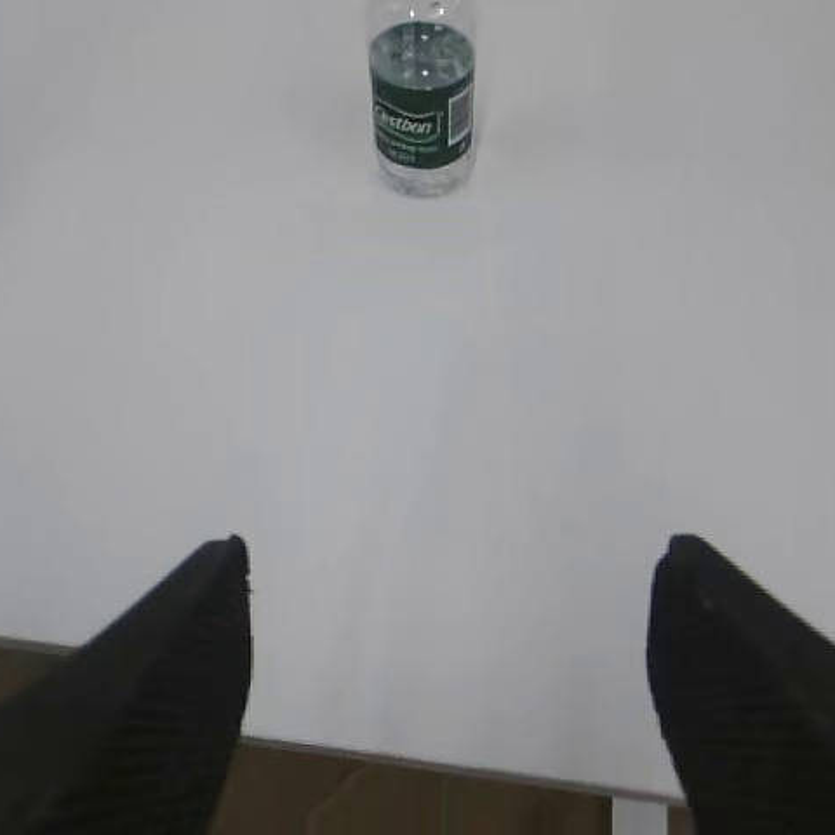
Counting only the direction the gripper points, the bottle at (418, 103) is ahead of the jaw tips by 37.1 cm.
